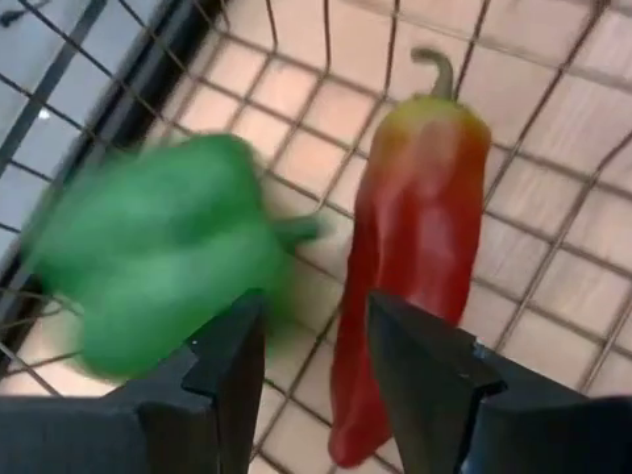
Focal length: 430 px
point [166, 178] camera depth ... 11.3 centimetres
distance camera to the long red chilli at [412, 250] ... 13.7 centimetres
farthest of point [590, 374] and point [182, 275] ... point [590, 374]
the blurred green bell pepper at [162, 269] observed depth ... 11.0 centimetres
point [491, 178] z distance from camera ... 16.9 centimetres
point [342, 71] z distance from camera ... 19.0 centimetres
